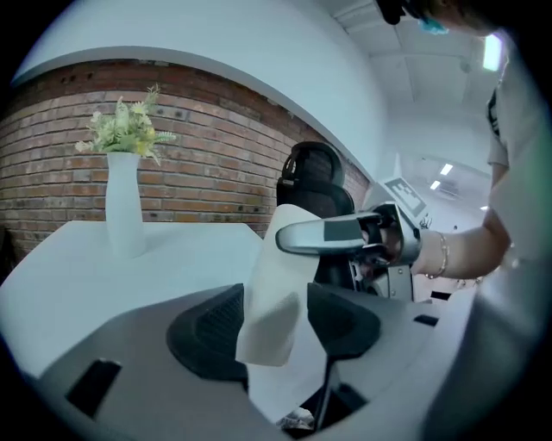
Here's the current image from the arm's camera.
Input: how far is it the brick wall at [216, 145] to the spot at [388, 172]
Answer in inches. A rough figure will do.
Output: Roughly 101 in
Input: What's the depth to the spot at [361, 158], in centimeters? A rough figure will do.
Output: Roughly 122 cm
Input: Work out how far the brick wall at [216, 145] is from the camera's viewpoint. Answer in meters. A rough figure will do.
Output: Roughly 0.55 m
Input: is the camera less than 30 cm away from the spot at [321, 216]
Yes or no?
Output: No
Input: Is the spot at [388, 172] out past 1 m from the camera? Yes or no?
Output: Yes
